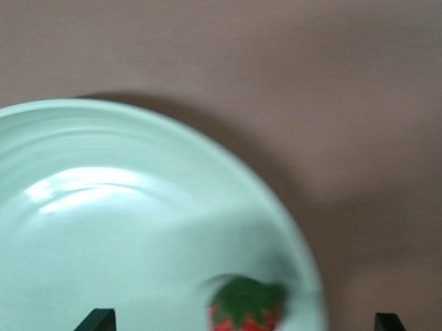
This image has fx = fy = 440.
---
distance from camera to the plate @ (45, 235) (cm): 20.9
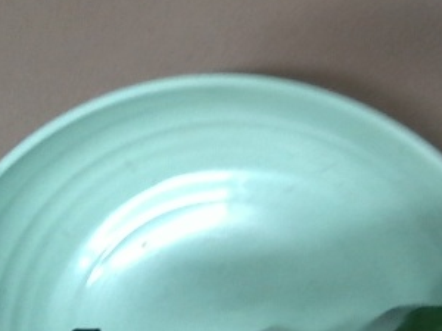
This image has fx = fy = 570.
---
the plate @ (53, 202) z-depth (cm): 19.6
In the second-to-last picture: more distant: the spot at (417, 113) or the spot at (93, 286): spot at (93, 286)
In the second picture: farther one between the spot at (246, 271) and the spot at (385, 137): spot at (246, 271)
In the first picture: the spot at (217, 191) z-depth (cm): 18.7
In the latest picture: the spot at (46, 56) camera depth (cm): 20.5
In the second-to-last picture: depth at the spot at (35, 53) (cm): 20.1
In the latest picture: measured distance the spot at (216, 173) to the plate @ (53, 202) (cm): 5.3
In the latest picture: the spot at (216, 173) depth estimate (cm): 19.0
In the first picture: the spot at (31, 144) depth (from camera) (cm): 19.5
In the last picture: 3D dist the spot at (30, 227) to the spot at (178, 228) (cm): 4.8
